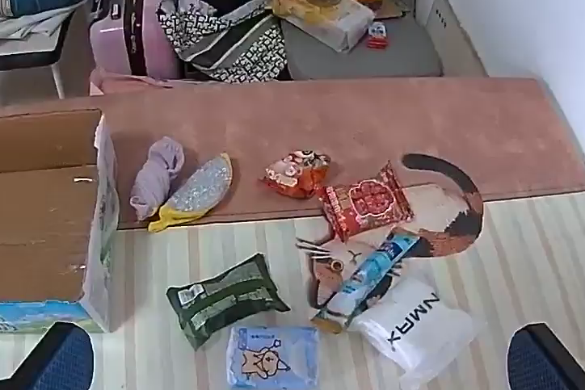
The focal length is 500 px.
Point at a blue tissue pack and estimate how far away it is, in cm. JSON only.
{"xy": [271, 358], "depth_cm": 52.7}
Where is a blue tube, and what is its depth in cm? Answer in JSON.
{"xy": [364, 277], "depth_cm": 59.5}
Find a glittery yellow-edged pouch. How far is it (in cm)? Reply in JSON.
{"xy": [197, 192], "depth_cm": 63.8}
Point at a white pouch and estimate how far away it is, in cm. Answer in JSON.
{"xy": [417, 329], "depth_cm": 58.1}
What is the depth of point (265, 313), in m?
0.587
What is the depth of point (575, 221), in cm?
69.5
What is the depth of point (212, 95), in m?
0.757
